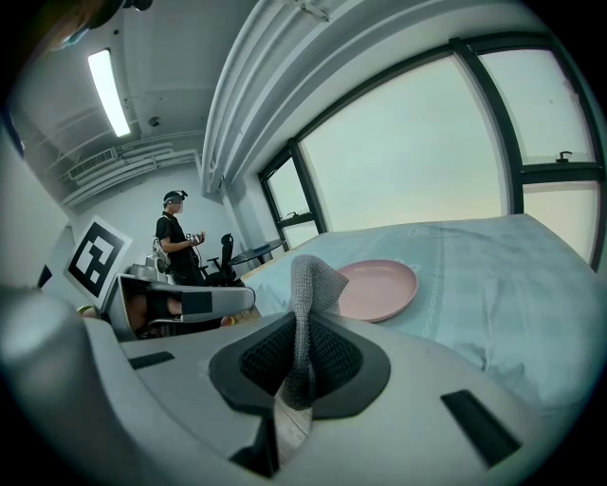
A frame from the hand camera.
the surface at (259, 252) distance to camera - 5.3ft
3D distance between the surface at (345, 291) and the surface at (294, 145) - 5.2ft
the surface at (221, 187) distance from lens - 7.8ft
the surface at (294, 145) z-depth - 4.6ft
larger camera distance the surface at (329, 128) or the surface at (282, 300) - The surface at (329, 128)
the surface at (328, 193) z distance from camera - 4.6ft
spatial distance the surface at (259, 252) to the surface at (282, 300) - 4.1ft
lens-to-surface at (345, 291) distance - 1.2ft
